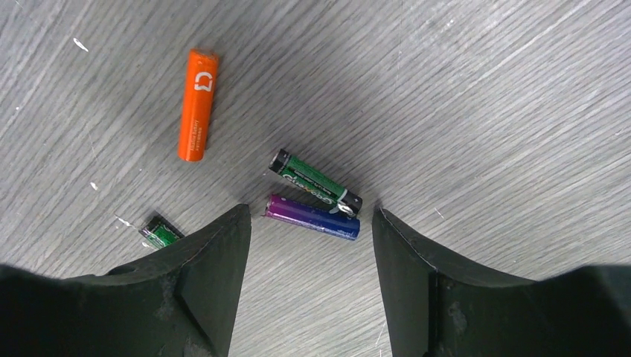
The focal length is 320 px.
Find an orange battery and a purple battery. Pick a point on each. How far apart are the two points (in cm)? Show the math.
Orange battery: pixel (202, 59), depth ≈ 11.1 cm
Purple battery: pixel (288, 211), depth ≈ 14.4 cm
Gap across the image ≈ 6.2 cm
Depth gap = 14.4 − 11.1 = 3.3 cm
Distance = √(gap across the image² + depth gap²) = √(6.2² + 3.3²) = 7.0 cm
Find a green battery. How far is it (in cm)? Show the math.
Position in the image: (288, 166)
Edge pixels: (274, 157), (359, 210)
Span in the image = √((359 − 274)² + (210 − 157)²) = 100 px
Physical span ≈ 4.4 cm
Depth = focal length × physical span / span in the image = 320 × 4.4 / 100 = 14.1 cm
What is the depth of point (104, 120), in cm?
13.3
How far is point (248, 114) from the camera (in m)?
0.130
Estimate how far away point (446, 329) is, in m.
0.065
